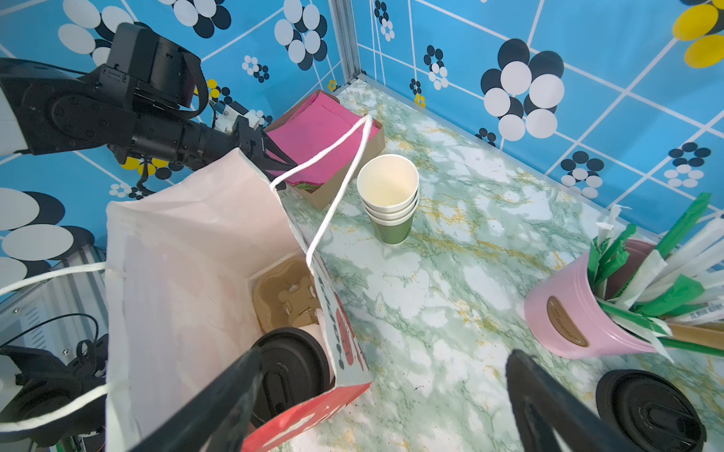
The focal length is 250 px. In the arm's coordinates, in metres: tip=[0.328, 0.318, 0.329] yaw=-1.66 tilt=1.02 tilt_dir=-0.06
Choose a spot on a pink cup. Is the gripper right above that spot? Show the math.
Pink cup: pixel (569, 324)
Going straight down, the gripper lands at: (387, 384)
Error right in the image ~ 0.209 m
Error up in the image ~ 0.055 m
Image right, in the arm's axes = (cos(yaw), sin(yaw)) = (cos(-1.66), sin(-1.66)) = (-0.089, -0.996)
Image up, in the arm's axes = (-sin(yaw), cos(yaw)) = (0.996, -0.089)
Move = error right * image right + error up * image up = 0.209 * (-0.089, -0.996) + 0.055 * (0.996, -0.089) = (0.036, -0.213) m
Goal = tip + move = (0.328, 0.318) + (0.036, -0.213) = (0.364, 0.105) m
Distance to move = sqrt(0.036**2 + (-0.213)**2) = 0.216 m
Lined up (within 0.02 m)? 0.216 >= 0.02, so no
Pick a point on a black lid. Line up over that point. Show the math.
Black lid: pixel (642, 405)
Going straight down, the gripper lands at: (387, 384)
Error right in the image ~ 0.297 m
Error up in the image ~ -0.021 m
Image right, in the arm's axes = (cos(yaw), sin(yaw)) = (cos(-1.66), sin(-1.66)) = (-0.089, -0.996)
Image up, in the arm's axes = (-sin(yaw), cos(yaw)) = (0.996, -0.089)
Move = error right * image right + error up * image up = 0.297 * (-0.089, -0.996) + (-0.021) * (0.996, -0.089) = (-0.047, -0.294) m
Goal = tip + move = (0.328, 0.318) + (-0.047, -0.294) = (0.281, 0.024) m
Distance to move = sqrt((-0.047)**2 + (-0.294)**2) = 0.298 m
Lined up already (within 0.02 m)? 0.298 >= 0.02, so no
